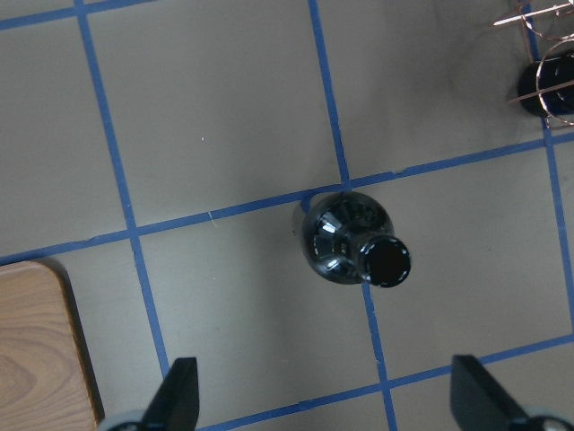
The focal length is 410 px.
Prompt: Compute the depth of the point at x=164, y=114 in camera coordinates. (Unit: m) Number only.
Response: 0.448

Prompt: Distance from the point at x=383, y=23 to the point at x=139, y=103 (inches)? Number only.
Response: 11.1

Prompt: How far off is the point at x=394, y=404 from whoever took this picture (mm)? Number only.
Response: 490

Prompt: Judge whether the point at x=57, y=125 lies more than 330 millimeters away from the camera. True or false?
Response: true

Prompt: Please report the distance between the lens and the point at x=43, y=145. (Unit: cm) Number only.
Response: 44.1

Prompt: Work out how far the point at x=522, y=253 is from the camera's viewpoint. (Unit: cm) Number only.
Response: 49.1

